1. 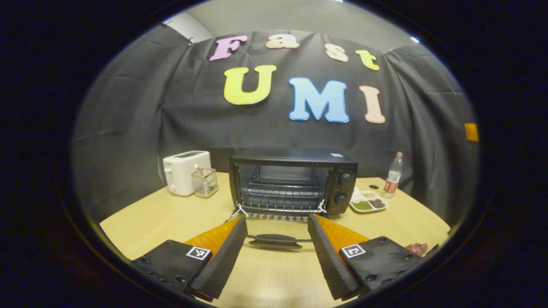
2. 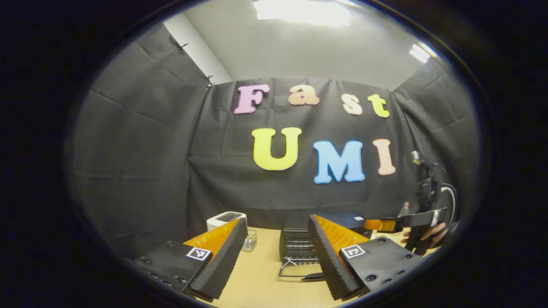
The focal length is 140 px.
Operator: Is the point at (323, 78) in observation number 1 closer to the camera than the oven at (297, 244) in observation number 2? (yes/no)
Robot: No
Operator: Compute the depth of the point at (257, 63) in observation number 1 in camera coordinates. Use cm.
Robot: 67.2 centimeters
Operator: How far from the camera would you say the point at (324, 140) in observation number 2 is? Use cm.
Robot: 90.2 centimeters
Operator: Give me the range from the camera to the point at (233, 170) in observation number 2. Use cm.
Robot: 88.5 centimeters
